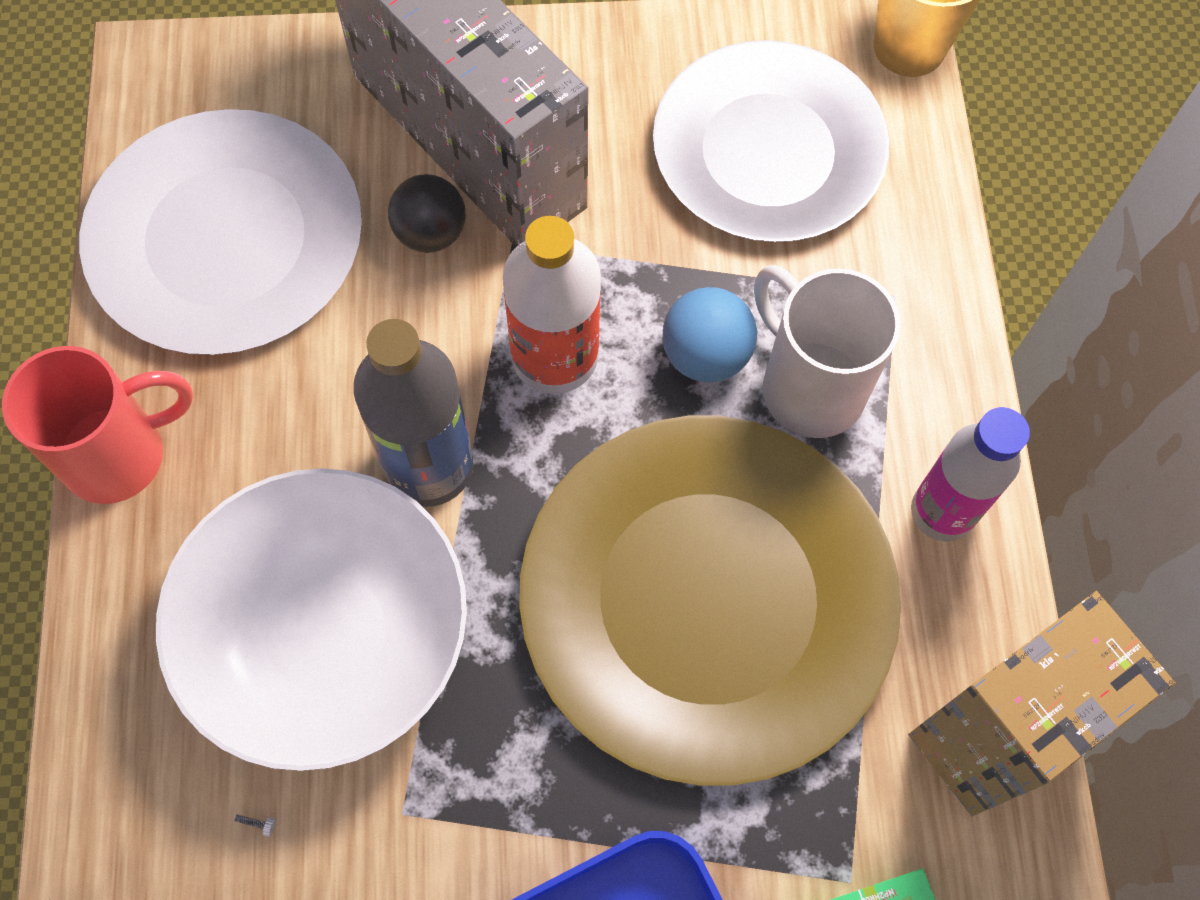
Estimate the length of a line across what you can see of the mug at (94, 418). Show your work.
Real size ≈ 11.3 cm
Edge pixels: (11, 377), (162, 453)
Apparent size = √((162 - 11)² + (453 - 377)²) = 169 px
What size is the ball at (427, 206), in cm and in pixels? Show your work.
Real size ≈ 5.5 cm
Edge pixels: (427, 174), (427, 252)
Apparent size = 252 - 174 = 78 px
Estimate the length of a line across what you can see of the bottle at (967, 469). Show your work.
Real size ≈ 4.4 cm
Edge pixels: (943, 451), (1000, 494)
Apparent size = √((1000 - 943)² + (494 - 451)²) = 71 px
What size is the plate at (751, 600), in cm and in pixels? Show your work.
Real size ≈ 25.3 cm
Edge pixels: (520, 600), (900, 600)
Apparent size = 900 - 520 = 380 px
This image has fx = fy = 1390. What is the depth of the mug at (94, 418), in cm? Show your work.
Distance = focal length × real size / apparent size = 1390 × 11.3 / 169 = 92.9 cm
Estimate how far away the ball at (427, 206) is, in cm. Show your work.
Distance = focal length × real size / apparent size = 1390 × 5.5 / 78 = 98.0 cm
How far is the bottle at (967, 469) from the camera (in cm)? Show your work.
Distance = focal length × real size / apparent size = 1390 × 4.4 / 71 = 86.1 cm
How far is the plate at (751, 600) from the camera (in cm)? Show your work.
Distance = focal length × real size / apparent size = 1390 × 25.3 / 380 = 92.5 cm
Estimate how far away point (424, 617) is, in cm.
92.0
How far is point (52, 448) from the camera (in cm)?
86.7
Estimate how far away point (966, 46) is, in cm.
210.6
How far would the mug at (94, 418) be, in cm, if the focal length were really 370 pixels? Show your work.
Distance = focal length × real size / apparent size = 370 × 11.3 / 169 = 24.7 cm
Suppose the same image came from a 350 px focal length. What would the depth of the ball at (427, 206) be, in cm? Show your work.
Distance = focal length × real size / apparent size = 350 × 5.5 / 78 = 24.7 cm
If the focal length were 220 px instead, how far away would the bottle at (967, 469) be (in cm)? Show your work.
Distance = focal length × real size / apparent size = 220 × 4.4 / 71 = 13.6 cm
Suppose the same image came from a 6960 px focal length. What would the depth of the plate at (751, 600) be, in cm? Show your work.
Distance = focal length × real size / apparent size = 6960 × 25.3 / 380 = 463.4 cm
